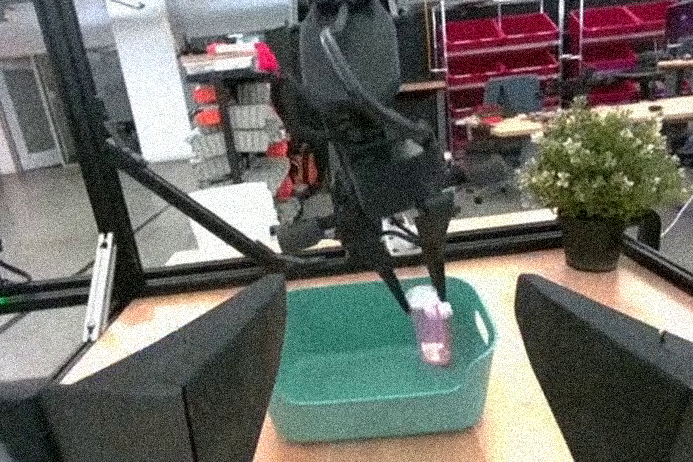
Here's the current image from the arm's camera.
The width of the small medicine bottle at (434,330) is 3.2 cm.
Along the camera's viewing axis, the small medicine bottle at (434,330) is 42.7 cm out.
